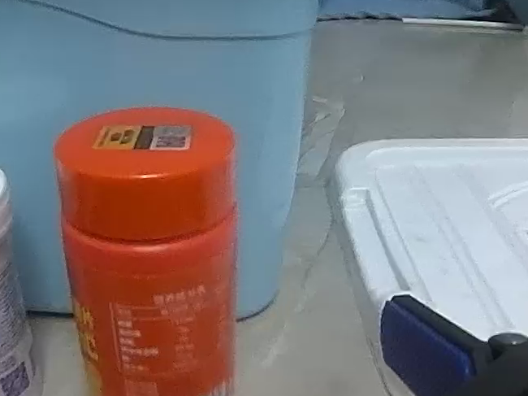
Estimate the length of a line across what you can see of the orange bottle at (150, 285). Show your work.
Real size: about 4.6 cm
Edges: (70, 288), (235, 283)
Apparent size = sqrt((235 - 70)^2 + (288 - 283)^2) = 165 px
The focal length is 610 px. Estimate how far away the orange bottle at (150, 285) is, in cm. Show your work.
Depth = focal length * real size / apparent size = 610 * 4.6 / 165 = 17.0 cm
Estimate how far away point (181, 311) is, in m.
0.16
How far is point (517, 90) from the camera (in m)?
0.52
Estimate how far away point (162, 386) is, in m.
0.17
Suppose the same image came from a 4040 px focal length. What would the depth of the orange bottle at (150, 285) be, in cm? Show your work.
Depth = focal length * real size / apparent size = 4040 * 4.6 / 165 = 112.6 cm
